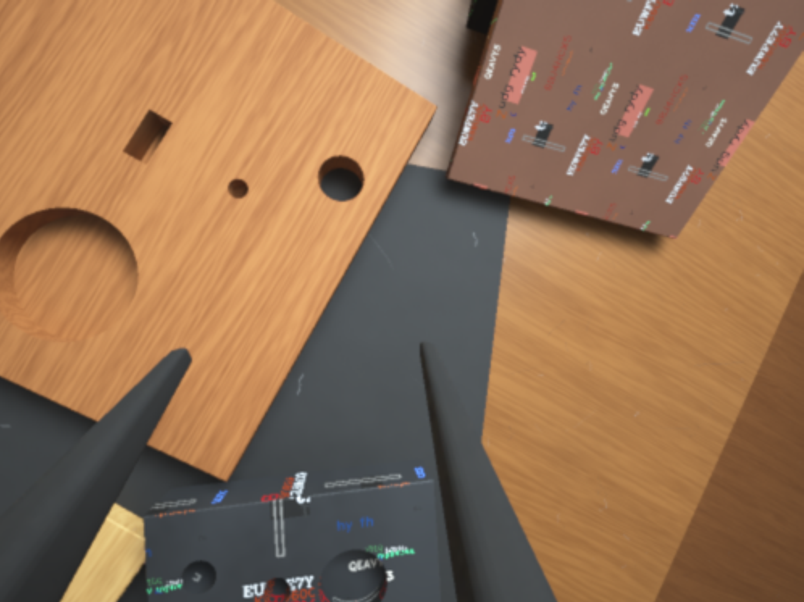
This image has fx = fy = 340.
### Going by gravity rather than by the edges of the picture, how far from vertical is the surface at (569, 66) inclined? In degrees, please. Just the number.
59

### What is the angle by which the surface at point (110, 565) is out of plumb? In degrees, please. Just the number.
90

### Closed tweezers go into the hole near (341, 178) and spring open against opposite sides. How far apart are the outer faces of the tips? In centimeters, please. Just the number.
2

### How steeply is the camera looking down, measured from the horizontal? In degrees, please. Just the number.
81

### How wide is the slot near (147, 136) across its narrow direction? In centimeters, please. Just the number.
1

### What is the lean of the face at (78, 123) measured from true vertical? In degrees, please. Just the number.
90

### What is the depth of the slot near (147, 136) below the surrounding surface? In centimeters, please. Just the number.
1

